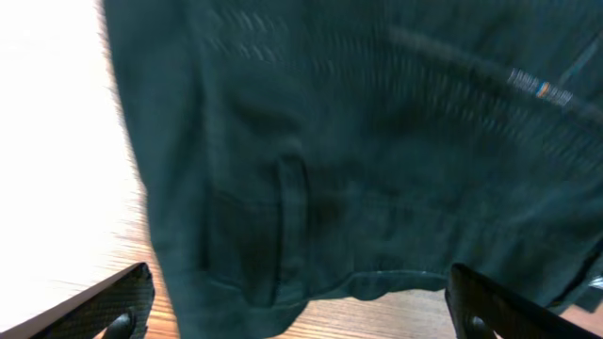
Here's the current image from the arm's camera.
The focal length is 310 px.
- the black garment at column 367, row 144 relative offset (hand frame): 3.3cm to the right, then 1.7cm up, then 7.1cm forward.
